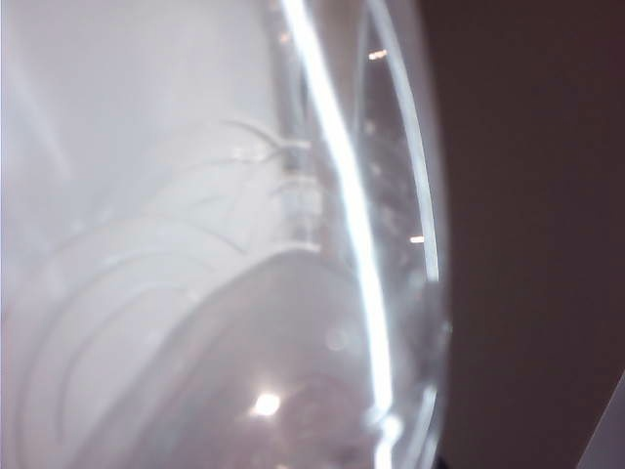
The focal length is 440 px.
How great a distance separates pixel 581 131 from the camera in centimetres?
40.8

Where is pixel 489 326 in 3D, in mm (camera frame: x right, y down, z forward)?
(200, 109, 520)

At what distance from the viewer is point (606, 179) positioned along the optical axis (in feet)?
1.356

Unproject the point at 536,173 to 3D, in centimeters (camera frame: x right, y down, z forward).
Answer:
(21.5, -5.9, 44.0)

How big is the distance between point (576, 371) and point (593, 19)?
361mm

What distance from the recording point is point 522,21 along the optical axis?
0.397m

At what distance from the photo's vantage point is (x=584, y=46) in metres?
0.383

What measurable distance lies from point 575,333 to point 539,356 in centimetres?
4.9

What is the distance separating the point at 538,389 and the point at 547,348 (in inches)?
2.27

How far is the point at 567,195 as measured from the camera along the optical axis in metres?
0.435

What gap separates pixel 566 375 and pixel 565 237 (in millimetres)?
168

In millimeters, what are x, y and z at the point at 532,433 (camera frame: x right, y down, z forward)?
(264, 247, 549)

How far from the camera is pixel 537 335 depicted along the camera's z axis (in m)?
0.502

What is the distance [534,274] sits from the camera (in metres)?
0.479

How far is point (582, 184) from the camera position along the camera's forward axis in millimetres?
425

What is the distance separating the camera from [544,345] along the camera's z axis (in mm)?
502
